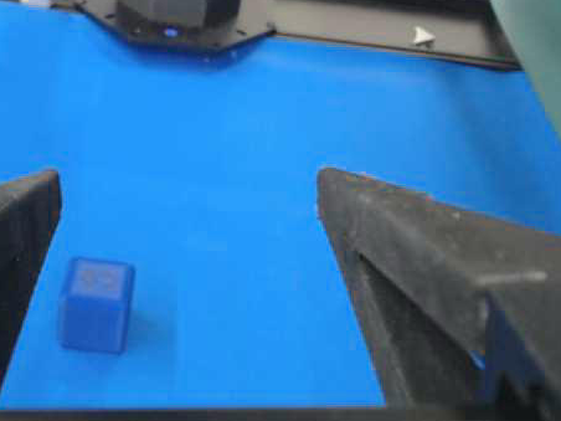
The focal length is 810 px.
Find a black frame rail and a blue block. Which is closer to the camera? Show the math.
Black frame rail: at (394, 34), depth ≈ 86.9 cm
Blue block: at (97, 303), depth ≈ 44.8 cm
Comparison: 44.8 < 86.9
Answer: blue block
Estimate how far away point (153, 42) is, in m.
0.745
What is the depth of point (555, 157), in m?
0.710
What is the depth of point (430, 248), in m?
0.102
